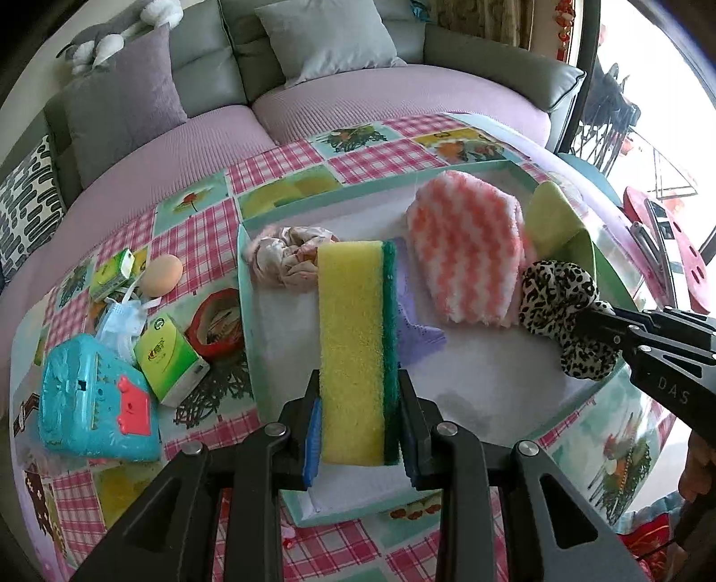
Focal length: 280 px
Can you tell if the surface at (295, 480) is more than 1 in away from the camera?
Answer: yes
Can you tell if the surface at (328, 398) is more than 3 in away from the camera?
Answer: yes
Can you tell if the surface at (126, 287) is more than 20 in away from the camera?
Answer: no
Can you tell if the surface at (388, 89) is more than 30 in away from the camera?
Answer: no
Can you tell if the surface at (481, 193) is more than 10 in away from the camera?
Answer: no
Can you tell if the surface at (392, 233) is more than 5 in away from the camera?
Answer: yes
